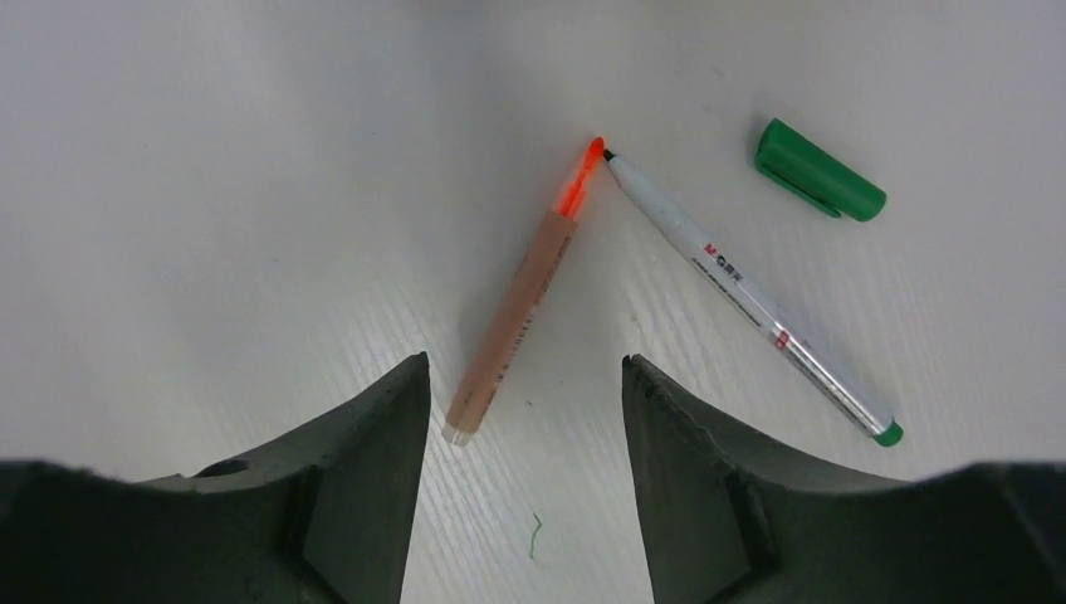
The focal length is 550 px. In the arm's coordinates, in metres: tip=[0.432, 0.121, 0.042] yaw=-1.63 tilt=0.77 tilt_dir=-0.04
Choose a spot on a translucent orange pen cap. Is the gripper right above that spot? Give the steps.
Translucent orange pen cap: at (575, 191)
Spot straight below the gripper: (527, 344)
Error right in the picture ≈ 0.015 m
Error up in the picture ≈ 0.048 m
Picture right, in the arm's axes = (cos(yaw), sin(yaw)) = (cos(-1.63), sin(-1.63)) = (-0.059, -0.998)
Picture up, in the arm's axes = (-sin(yaw), cos(yaw)) = (0.998, -0.059)
Move = error right × picture right + error up × picture up = 0.015 × (-0.059, -0.998) + 0.048 × (0.998, -0.059) = (0.047, -0.018) m
Goal = tip + move = (0.432, 0.121) + (0.047, -0.018) = (0.479, 0.103) m
Distance to move = √(0.047² + (-0.018)²) = 0.050 m
Lined up (within 0.02 m)? 0.050 ≥ 0.02, so no
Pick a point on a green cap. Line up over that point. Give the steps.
Green cap: at (793, 162)
Spot straight below the gripper: (527, 344)
Error right in the picture ≈ 0.080 m
Error up in the picture ≈ 0.056 m
Picture right, in the arm's axes = (cos(yaw), sin(yaw)) = (cos(-1.63), sin(-1.63)) = (-0.059, -0.998)
Picture up, in the arm's axes = (-sin(yaw), cos(yaw)) = (0.998, -0.059)
Move = error right × picture right + error up × picture up = 0.080 × (-0.059, -0.998) + 0.056 × (0.998, -0.059) = (0.051, -0.083) m
Goal = tip + move = (0.432, 0.121) + (0.051, -0.083) = (0.483, 0.038) m
Distance to move = √(0.051² + (-0.083)²) = 0.097 m
Lined up already (within 0.02 m)? 0.097 ≥ 0.02, so no
